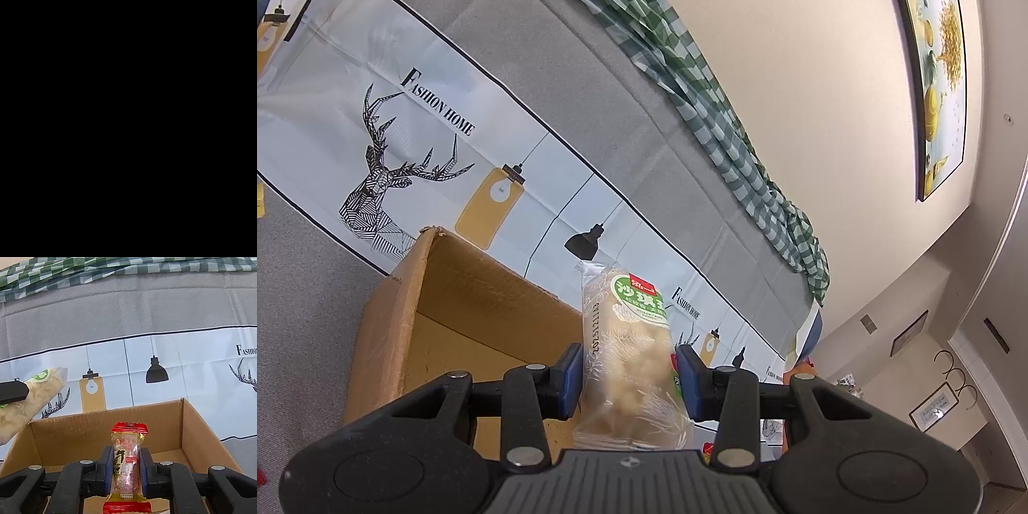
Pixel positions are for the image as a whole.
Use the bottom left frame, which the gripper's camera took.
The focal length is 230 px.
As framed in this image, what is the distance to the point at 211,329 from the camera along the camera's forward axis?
59.9 cm

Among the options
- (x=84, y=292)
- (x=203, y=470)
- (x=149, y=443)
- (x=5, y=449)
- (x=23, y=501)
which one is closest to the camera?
(x=23, y=501)

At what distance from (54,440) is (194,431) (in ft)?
0.786

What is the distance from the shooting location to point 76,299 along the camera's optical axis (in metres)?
0.582

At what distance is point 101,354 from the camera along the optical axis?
598 millimetres

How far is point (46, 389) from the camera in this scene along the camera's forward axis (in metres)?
0.206

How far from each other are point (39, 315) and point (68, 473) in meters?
0.588

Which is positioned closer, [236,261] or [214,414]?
[214,414]

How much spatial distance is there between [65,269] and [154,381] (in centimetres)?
38.1

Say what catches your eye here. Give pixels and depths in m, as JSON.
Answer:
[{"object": "green checked cloth", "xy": [129, 259], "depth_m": 0.573}, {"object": "small red-ended candy bar", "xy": [127, 466], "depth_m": 0.127}, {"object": "open box", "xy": [204, 432], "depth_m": 0.308}, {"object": "printed deer-and-lamp cloth", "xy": [192, 369], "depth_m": 0.589}]

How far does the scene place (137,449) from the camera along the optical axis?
13.4cm

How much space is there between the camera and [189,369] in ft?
1.935

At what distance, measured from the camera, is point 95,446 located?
404 millimetres

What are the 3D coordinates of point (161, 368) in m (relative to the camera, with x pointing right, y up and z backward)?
(0.085, 0.043, -0.594)

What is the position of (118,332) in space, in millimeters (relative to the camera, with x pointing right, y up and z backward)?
(-27, 137, -596)

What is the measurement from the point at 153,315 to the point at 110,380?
20.4cm

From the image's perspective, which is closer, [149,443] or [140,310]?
[149,443]

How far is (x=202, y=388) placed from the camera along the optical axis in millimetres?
577
